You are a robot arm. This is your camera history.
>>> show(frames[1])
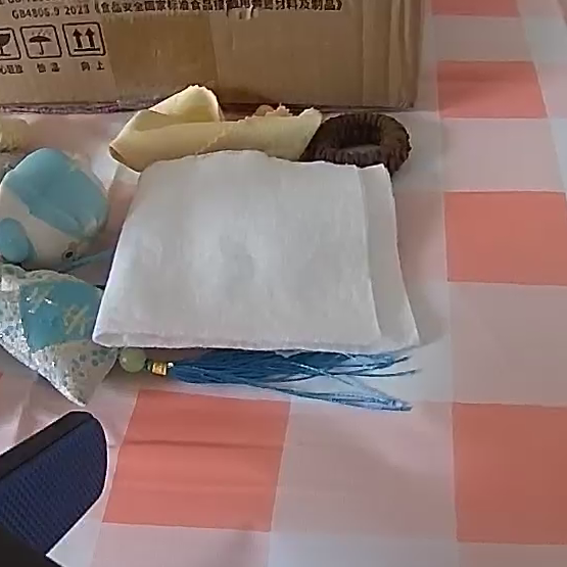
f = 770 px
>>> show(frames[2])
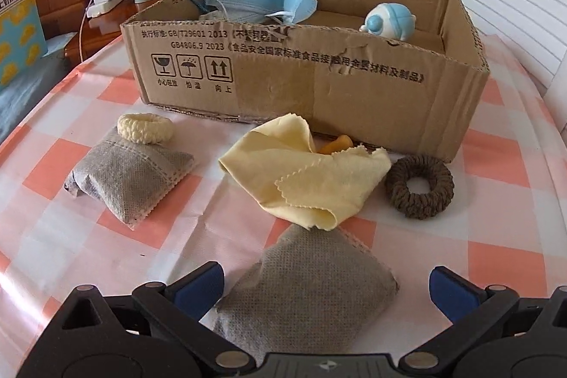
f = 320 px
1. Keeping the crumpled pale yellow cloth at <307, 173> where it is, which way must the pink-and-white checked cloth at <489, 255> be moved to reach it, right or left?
left
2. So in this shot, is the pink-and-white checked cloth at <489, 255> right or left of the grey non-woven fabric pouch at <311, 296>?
right
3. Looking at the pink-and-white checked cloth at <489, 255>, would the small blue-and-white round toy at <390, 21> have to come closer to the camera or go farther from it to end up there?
closer
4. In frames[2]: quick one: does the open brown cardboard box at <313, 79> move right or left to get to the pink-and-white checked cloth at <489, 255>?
right
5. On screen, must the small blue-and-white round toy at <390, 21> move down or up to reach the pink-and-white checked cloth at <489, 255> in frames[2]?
down
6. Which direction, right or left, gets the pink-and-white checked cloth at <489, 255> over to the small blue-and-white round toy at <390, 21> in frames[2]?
left
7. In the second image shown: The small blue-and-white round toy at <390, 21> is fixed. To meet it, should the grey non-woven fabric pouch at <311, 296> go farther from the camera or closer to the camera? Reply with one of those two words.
farther
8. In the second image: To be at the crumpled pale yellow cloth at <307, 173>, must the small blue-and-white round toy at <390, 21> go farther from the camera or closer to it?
closer
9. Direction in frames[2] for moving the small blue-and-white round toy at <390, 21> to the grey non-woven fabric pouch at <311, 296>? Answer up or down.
down
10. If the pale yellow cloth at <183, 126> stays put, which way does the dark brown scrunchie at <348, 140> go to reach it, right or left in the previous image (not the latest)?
left
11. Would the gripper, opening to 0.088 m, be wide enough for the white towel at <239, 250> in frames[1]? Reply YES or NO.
NO
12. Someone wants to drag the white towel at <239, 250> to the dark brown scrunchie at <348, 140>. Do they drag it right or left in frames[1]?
right
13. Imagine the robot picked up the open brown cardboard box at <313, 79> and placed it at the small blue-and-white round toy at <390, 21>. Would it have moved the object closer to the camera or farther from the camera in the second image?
farther
